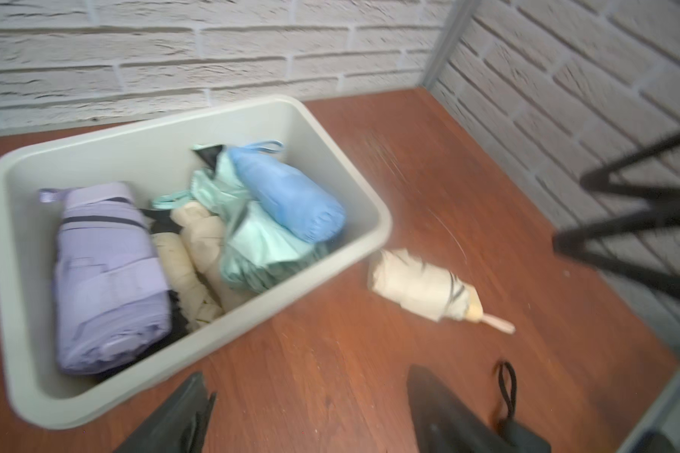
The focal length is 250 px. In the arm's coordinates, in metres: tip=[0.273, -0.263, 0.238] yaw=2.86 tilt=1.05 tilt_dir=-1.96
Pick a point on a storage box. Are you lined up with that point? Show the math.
Storage box: pixel (142, 154)
Spot straight below the gripper: (273, 397)
Offset right in the picture ≈ -0.160 m
Offset up in the picture ≈ 0.196 m
Picture right, in the arm's axes = (cos(yaw), sin(yaw)) = (cos(2.86), sin(2.86)) = (-0.961, 0.278)
Picture up, in the arm's axes = (-sin(yaw), cos(yaw)) = (-0.278, -0.961)
Move = offset right × picture right + offset up × picture up = -0.160 × (-0.961, 0.278) + 0.196 × (-0.278, -0.961) = (0.099, -0.233) m
Target = tip + move = (0.273, -0.263) + (0.099, -0.233) = (0.372, -0.496) m
Length of the move = √(0.099² + (-0.233)²) = 0.253 m
Lined up (within 0.02 m)? 0.253 ≥ 0.02, so no
